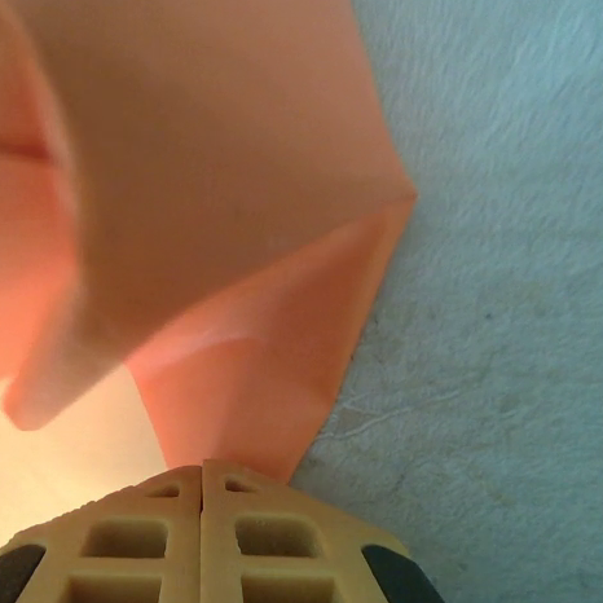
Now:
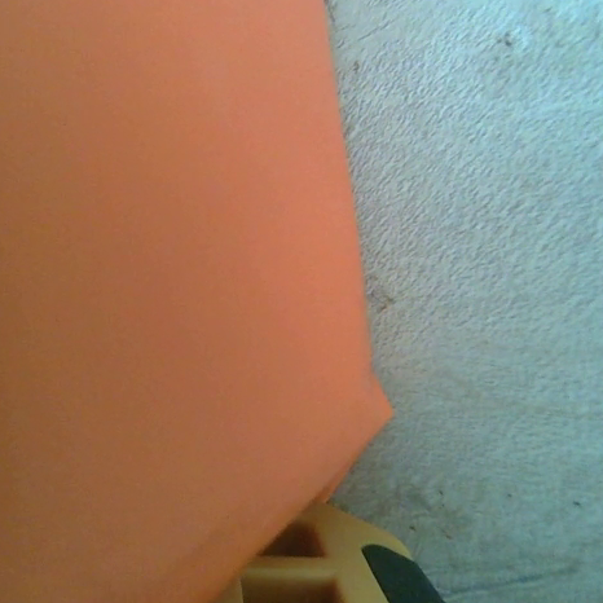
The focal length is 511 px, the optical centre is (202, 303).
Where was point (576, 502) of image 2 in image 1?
[489, 315]
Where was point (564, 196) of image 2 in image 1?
[490, 28]
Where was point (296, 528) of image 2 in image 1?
on the gripper
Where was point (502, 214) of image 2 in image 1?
[436, 51]
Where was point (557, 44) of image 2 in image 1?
out of view
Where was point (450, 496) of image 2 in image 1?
[384, 323]
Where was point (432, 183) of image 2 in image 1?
[377, 28]
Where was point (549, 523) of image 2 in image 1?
[466, 337]
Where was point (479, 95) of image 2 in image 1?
out of view
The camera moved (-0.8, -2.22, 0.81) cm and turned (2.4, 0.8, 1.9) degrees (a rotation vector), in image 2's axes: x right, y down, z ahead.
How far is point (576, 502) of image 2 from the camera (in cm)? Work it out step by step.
Same point in image 1: (489, 315)
Lens distortion: small
With the camera's turn undone = (489, 315) rotated by (-2.4, -0.8, -1.9) degrees = (481, 327)
Parallax in y = 327 - 502 = -175 px
Pixels from centre = 327 - 303 = 24 px
Depth = (focal length * move down - pixels from centre * move ahead) / parallax = (511 * (-2.22) - 24 * 0.81) / (-175) = (-1134.42 - 19.44) / (-175) = -1153.86 / (-175) = 6.6 cm
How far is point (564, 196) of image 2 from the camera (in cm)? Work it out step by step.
Same point in image 1: (490, 28)
Lens distortion: small
With the camera's turn undone = (490, 28) rotated by (-2.4, -0.8, -1.9) degrees = (466, 48)
Parallax in y = 48 - 196 = -148 px
Pixels from centre = 48 - 303 = -255 px
Depth = (focal length * move down - pixels from centre * move ahead) / parallax = (511 * (-2.22) - (-255) * 0.81) / (-148) = (-1134.42 - (-206.55)) / (-148) = -927.87 / (-148) = 6.3 cm
